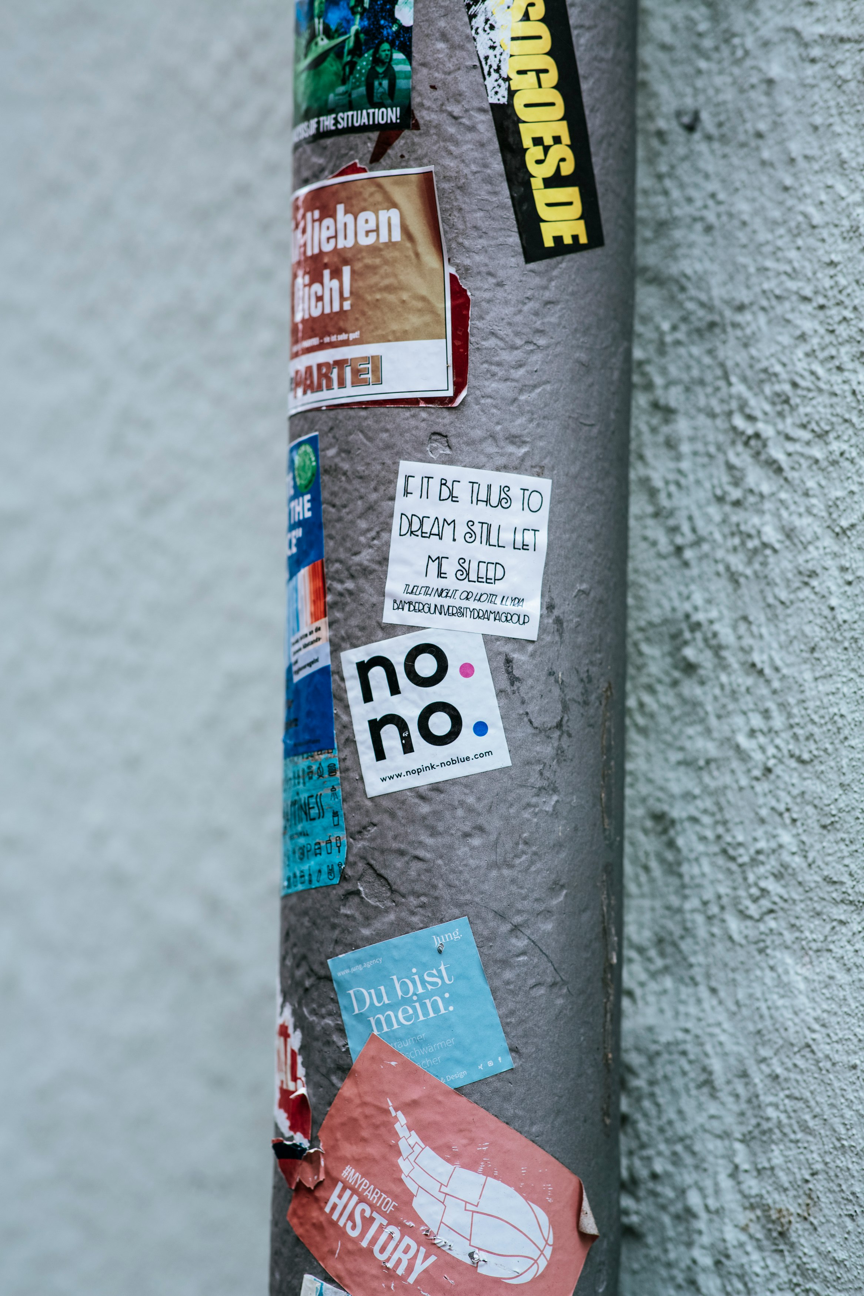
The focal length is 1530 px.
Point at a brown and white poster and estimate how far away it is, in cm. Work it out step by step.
Position in the image: (369, 292)
Opposite edges: (367, 403), (374, 173)
Span in the image = sqrt((374 - 367)**2 + (403 - 173)**2) = 230 px
Real span ~ 7.1 cm
Depth = focal length * real span / span in the image = 1530 * 7.1 / 230 = 47.2 cm
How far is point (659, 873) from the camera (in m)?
0.571
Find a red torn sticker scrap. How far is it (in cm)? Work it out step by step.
Position in the image: (290, 1082)
Opposite edges: (283, 1003), (297, 1141)
Span in the image = sqrt((297 - 283)**2 + (1141 - 1003)**2) = 139 px
Real span ~ 4.4 cm
Depth = focal length * real span / span in the image = 1530 * 4.4 / 139 = 48.4 cm
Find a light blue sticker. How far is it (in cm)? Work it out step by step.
Position in the image: (425, 1002)
Opposite edges: (341, 954), (512, 1060)
Span in the image = sqrt((512 - 341)**2 + (1060 - 954)**2) = 201 px
Real span ~ 6.1 cm
Depth = focal length * real span / span in the image = 1530 * 6.1 / 201 = 46.4 cm
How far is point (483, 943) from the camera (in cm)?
46.2
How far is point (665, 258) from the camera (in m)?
0.581
